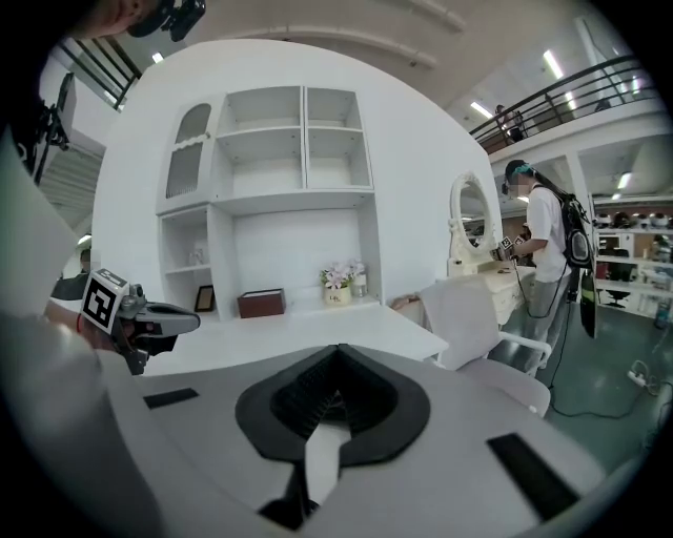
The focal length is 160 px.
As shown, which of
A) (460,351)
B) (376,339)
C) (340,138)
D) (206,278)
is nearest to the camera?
(376,339)

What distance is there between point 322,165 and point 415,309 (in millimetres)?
1103

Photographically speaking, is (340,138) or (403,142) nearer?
(340,138)

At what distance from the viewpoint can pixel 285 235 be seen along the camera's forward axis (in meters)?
0.833

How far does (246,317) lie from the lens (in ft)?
2.119

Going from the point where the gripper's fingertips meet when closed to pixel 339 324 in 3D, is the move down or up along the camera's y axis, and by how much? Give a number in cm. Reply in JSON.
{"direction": "down", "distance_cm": 15.1}

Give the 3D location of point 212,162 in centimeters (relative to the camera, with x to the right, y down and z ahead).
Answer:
(-54.2, -45.8, 50.1)

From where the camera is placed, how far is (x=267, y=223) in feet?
2.645

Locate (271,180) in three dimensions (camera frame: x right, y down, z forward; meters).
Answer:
(-0.376, -0.496, 0.787)

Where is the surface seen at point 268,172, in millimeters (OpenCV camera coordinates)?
(-397, -541, 778)

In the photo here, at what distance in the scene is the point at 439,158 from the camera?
3.360ft

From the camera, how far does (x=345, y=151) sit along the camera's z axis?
791 millimetres

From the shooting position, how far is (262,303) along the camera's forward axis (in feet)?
2.168

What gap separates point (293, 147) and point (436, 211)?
1.050m

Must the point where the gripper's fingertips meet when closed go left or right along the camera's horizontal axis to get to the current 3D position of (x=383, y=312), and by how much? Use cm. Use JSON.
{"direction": "right", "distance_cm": 19.1}

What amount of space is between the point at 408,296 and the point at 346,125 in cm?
116.6

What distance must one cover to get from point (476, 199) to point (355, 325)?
1.648m

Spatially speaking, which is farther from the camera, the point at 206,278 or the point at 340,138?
the point at 206,278

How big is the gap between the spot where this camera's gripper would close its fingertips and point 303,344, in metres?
0.390

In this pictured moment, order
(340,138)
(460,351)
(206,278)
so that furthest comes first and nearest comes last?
(206,278)
(340,138)
(460,351)

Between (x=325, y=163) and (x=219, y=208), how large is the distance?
63.2 centimetres

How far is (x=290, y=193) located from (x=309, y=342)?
1.821 feet

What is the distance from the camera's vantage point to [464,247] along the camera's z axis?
1.067 metres

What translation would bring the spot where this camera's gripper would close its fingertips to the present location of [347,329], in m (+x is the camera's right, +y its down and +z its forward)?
(0.037, 0.155, 0.410)

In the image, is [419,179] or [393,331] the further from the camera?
[419,179]

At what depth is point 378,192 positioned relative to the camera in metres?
0.671

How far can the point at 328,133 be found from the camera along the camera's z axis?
0.627m
